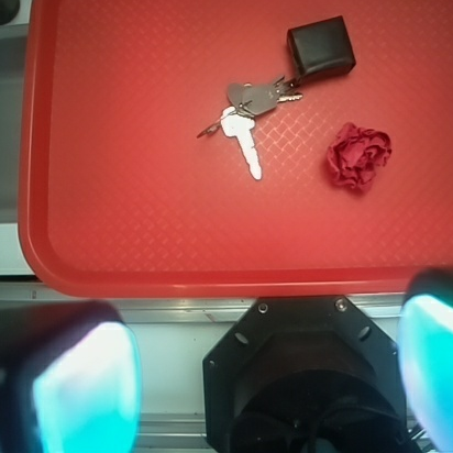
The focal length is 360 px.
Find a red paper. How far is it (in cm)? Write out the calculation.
Pixel: (356, 156)
Edges: (347, 188), (367, 127)
Apparent size = √((367 - 347)² + (188 - 127)²) = 64 px
Physical size ≈ 5.0 cm
Distance from the camera = focal length × physical size / apparent size = 360 × 5.0 / 64 = 28.1 cm
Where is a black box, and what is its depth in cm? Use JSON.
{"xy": [322, 47], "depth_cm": 28.9}
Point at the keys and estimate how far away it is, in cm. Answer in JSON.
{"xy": [246, 122], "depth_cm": 30.0}
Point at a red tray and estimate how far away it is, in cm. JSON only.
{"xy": [115, 201], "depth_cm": 29.5}
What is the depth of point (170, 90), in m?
0.303
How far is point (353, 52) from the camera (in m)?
0.309
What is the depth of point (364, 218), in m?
0.299
